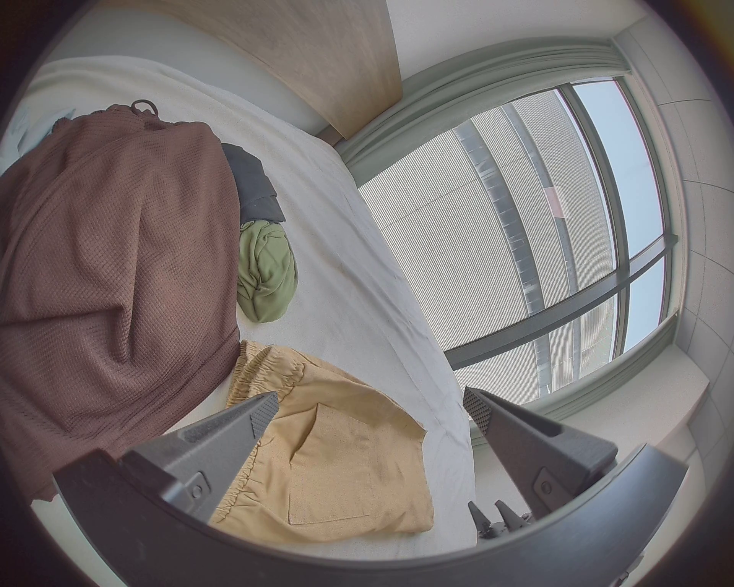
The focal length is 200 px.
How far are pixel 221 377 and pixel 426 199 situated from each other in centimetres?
120.6

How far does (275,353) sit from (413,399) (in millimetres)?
484

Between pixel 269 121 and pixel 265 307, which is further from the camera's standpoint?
pixel 269 121

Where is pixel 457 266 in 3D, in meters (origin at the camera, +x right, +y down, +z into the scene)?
(0.574, -0.174, 1.183)

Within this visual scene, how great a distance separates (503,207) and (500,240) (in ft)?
0.652

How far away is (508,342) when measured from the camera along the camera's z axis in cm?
118.4

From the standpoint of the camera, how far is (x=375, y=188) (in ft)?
3.561

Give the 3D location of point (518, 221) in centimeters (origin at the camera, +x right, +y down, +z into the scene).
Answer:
(92.4, -44.4, 99.2)

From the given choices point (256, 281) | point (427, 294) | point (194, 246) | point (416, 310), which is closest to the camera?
point (194, 246)

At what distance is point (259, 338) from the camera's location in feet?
0.686

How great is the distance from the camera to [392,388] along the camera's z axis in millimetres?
422

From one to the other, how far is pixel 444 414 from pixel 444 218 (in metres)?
1.022

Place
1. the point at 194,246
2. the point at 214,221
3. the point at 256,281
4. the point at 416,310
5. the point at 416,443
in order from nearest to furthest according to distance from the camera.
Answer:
the point at 194,246, the point at 214,221, the point at 256,281, the point at 416,443, the point at 416,310

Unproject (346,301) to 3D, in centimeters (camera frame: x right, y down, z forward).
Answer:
(-4.3, 1.4, 40.5)

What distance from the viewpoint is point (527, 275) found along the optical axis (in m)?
1.100

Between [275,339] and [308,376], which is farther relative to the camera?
[275,339]

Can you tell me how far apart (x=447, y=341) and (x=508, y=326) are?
0.477 meters

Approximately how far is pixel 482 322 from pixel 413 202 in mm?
950

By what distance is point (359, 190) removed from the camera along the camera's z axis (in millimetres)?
1095

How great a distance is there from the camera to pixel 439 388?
78.4 centimetres

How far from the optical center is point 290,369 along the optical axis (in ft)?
0.440

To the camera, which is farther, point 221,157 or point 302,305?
point 302,305

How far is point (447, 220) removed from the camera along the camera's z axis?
1.084 meters
